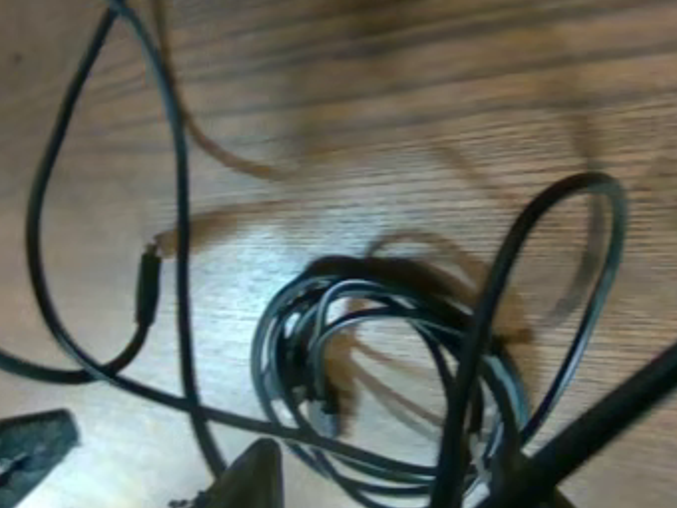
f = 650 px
I'd like the distance from the camera to the point at [118, 150].
A: 9.7cm
B: 24.2cm
C: 38.3cm
D: 15.4cm
B
I'd like the distance from the camera to the point at [233, 80].
A: 5.4cm
B: 19.2cm
C: 2.9cm
D: 10.2cm
B
I'd like the distance from the camera to the point at [4, 279].
A: 13.1cm
B: 7.9cm
C: 36.4cm
D: 21.8cm
C
I'd like the distance from the camera to the point at [271, 122].
A: 19.3cm
B: 11.6cm
A
